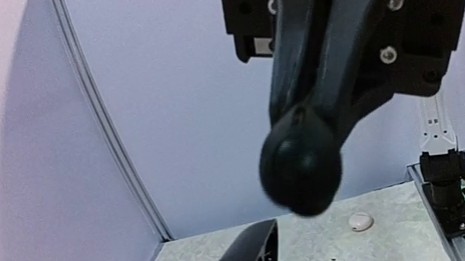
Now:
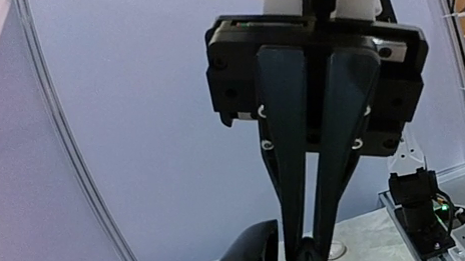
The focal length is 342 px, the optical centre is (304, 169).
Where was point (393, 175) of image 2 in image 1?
[424, 154]
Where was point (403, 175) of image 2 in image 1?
[434, 155]
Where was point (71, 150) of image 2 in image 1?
[100, 114]
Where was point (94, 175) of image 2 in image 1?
[124, 138]
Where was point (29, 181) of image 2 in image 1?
[59, 147]
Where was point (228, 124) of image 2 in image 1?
moved
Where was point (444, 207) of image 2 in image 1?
out of view
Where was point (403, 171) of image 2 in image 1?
[435, 151]
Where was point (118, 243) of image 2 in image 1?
[146, 205]
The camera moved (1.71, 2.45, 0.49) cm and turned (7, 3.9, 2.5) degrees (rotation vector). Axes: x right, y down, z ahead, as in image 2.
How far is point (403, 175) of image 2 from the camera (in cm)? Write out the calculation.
In image 1: (434, 155)
Lens distortion: too large to triangulate
Depth by eye ≈ 58.3 cm
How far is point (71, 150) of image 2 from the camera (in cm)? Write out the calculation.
In image 1: (100, 114)
Lens distortion: too large to triangulate
Depth by eye ≈ 78.7 cm
